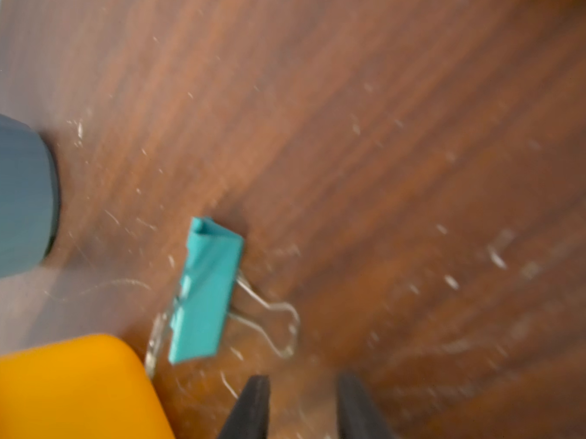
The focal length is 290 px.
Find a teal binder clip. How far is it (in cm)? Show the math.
Pixel: (194, 316)
Edge pixels: (175, 296), (297, 341)
Apparent size = sqrt((297 - 175)**2 + (341 - 296)**2) = 130 px
Real size ~ 5.1 cm
Distance = focal length * real size / apparent size = 290 * 5.1 / 130 = 11.4 cm
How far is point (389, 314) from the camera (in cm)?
9.2
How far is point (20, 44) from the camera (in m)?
0.251
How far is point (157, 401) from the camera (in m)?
0.145
